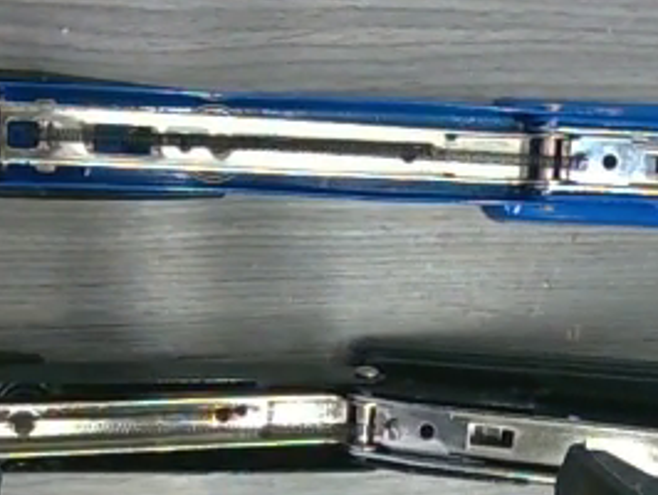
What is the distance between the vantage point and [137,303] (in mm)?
245

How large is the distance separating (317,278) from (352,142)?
0.042 m

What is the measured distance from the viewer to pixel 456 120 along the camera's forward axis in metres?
0.245

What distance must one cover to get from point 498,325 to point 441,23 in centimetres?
8.3

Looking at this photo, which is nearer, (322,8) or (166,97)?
(166,97)

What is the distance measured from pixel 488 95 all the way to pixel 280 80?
0.187 feet

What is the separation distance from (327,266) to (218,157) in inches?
1.97

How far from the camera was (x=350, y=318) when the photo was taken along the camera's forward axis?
10.26 inches

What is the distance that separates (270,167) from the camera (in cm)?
22.6

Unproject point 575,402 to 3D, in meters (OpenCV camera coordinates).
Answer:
(0.061, 0.038, 0.239)

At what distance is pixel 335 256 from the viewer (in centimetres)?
25.8

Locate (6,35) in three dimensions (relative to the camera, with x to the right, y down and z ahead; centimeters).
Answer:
(-7.6, -5.0, 23.1)

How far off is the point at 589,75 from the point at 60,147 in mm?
146

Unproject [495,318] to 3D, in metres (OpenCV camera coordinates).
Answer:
(0.046, 0.020, 0.273)

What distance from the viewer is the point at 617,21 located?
27.5 centimetres

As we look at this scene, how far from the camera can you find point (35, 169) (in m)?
0.210

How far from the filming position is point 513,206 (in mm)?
266

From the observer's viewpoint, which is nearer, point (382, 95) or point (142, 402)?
point (142, 402)

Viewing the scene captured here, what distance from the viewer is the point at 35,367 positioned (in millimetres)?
230

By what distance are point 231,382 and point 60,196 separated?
0.202 ft
